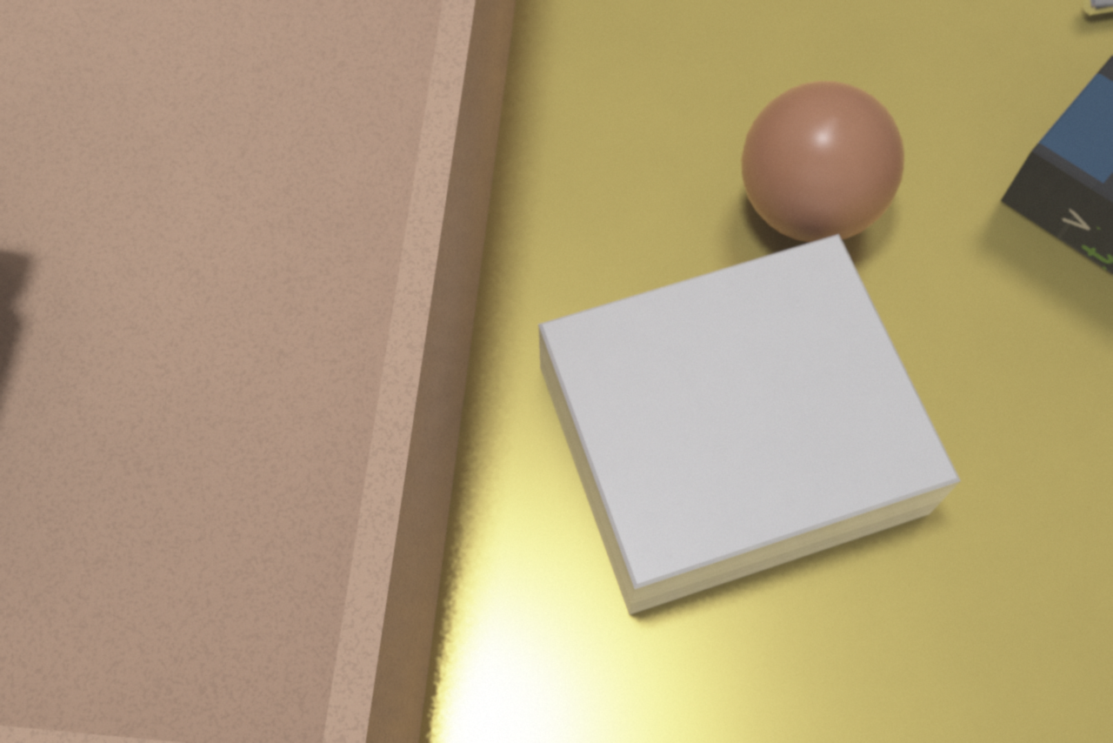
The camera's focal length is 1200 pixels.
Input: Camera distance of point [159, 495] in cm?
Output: 31 centimeters.
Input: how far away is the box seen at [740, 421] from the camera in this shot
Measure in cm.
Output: 29 centimeters.
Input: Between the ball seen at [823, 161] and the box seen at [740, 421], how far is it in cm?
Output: 7 centimeters.
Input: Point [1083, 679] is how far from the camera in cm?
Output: 29 centimeters.
